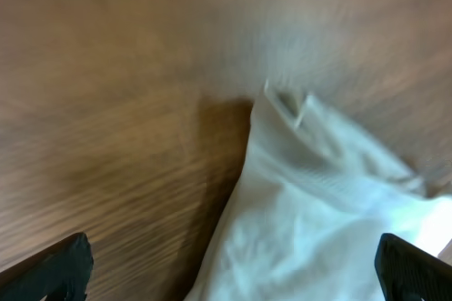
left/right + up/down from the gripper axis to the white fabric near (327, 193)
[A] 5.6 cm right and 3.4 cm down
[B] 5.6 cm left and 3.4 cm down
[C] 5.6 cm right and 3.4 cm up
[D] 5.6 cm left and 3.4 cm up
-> A
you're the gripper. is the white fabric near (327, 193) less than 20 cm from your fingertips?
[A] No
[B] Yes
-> B
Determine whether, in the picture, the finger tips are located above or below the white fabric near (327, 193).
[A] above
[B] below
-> B
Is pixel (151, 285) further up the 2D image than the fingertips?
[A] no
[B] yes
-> A
